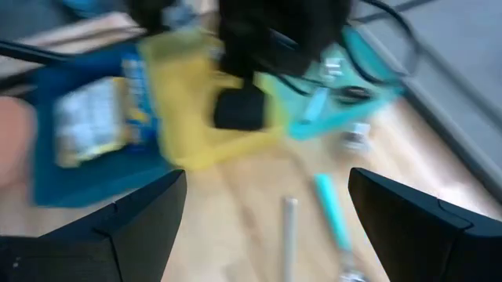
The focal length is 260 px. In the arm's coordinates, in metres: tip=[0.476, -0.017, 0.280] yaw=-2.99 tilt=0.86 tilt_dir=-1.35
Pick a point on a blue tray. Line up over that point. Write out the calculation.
Blue tray: at (337, 116)
Going straight down, the gripper lands at: (274, 247)
Offset right in the picture ≈ 0.106 m
Offset up in the picture ≈ 0.182 m
Picture right, in the arm's axes = (cos(yaw), sin(yaw)) = (cos(-2.99), sin(-2.99)) = (-0.989, -0.151)
Picture up, in the arm's axes = (-sin(yaw), cos(yaw)) = (0.151, -0.989)
Move = offset right × picture right + offset up × picture up = 0.106 × (-0.989, -0.151) + 0.182 × (0.151, -0.989) = (-0.077, -0.196) m
New position = tip + move = (0.476, -0.017) + (-0.077, -0.196) = (0.399, -0.213) m
Length of the move = √((-0.077)² + (-0.196)²) = 0.211 m
Lined up to begin with (within 0.02 m)? 0.211 ≥ 0.02, so no
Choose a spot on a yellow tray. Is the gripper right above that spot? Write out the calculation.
Yellow tray: at (187, 81)
Going straight down, the gripper lands at: (274, 247)
Offset right in the picture ≈ -0.156 m
Offset up in the picture ≈ 0.300 m
Picture right, in the arm's axes = (cos(yaw), sin(yaw)) = (cos(-2.99), sin(-2.99)) = (-0.989, -0.151)
Picture up, in the arm's axes = (-sin(yaw), cos(yaw)) = (0.151, -0.989)
Move = offset right × picture right + offset up × picture up = -0.156 × (-0.989, -0.151) + 0.300 × (0.151, -0.989) = (0.200, -0.273) m
New position = tip + move = (0.476, -0.017) + (0.200, -0.273) = (0.676, -0.290) m
Length of the move = √(0.200² + (-0.273)²) = 0.338 m
Lined up (within 0.02 m)? 0.338 ≥ 0.02, so no
